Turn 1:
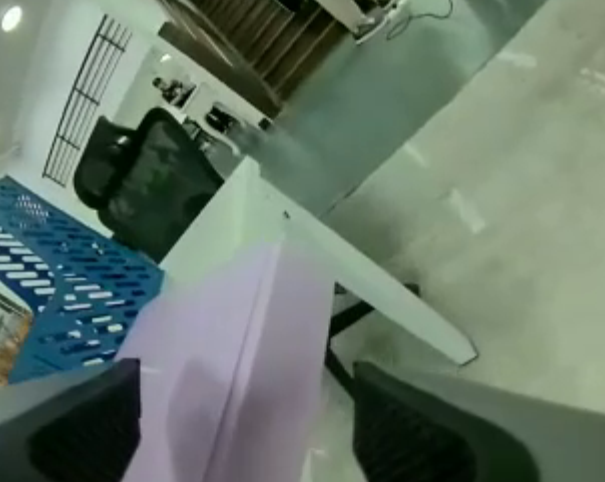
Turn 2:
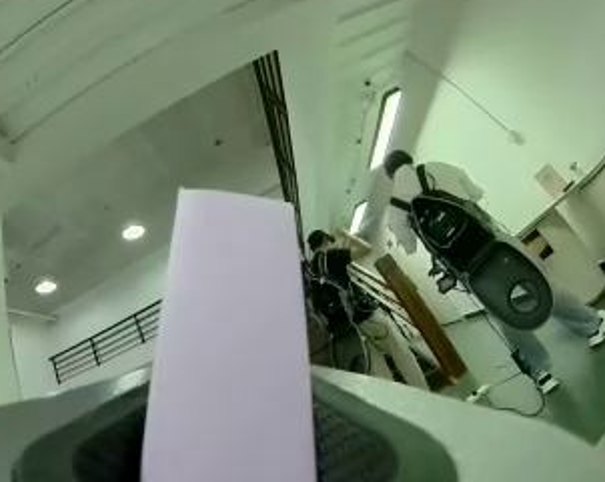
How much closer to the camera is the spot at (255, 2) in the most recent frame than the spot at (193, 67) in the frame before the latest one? 0.78 meters
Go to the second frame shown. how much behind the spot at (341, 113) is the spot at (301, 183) 1.14 meters
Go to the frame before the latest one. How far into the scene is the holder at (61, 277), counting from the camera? 0.29 meters
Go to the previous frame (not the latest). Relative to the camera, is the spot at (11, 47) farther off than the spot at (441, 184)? yes
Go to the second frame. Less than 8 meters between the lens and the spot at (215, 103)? yes
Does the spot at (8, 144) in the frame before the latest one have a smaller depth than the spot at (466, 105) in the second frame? no
